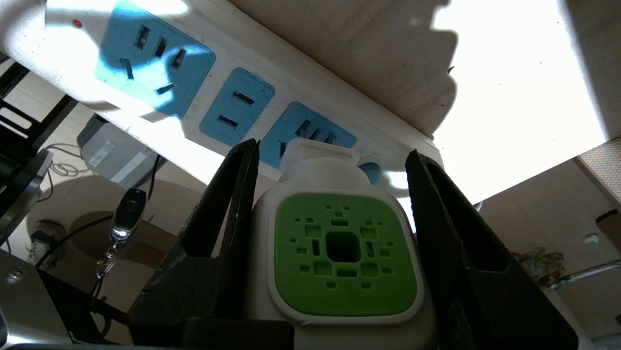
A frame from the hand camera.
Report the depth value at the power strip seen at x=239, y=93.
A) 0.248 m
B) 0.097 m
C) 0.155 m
C)

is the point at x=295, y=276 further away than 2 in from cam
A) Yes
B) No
A)

